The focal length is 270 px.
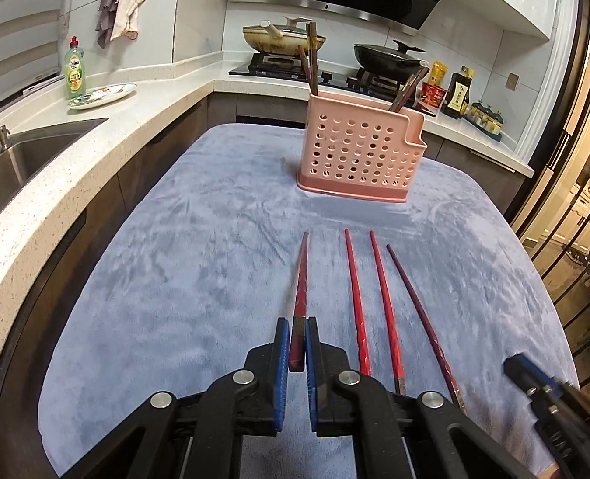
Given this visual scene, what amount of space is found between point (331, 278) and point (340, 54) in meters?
1.272

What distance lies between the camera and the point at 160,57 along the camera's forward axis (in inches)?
24.60

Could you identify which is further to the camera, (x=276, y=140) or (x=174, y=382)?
(x=276, y=140)

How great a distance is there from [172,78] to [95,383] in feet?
2.772

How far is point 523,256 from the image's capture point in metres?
0.381

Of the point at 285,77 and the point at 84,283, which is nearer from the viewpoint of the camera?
the point at 84,283

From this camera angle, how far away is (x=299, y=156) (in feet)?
1.605

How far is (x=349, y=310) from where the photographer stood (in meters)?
0.258

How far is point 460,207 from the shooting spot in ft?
1.488

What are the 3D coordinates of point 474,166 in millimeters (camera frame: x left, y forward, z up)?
(-702, 858, 298)

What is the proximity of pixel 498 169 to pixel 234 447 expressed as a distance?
48.02 inches

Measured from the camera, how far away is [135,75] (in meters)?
0.645

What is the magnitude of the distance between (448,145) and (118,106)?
3.335 ft

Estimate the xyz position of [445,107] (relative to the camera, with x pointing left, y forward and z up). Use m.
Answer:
(-0.687, 0.987, 0.618)

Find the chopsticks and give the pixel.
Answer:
[388,311]

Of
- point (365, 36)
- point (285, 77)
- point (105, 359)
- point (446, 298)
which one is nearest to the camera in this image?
point (105, 359)

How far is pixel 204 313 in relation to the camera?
0.232m

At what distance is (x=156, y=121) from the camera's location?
427mm
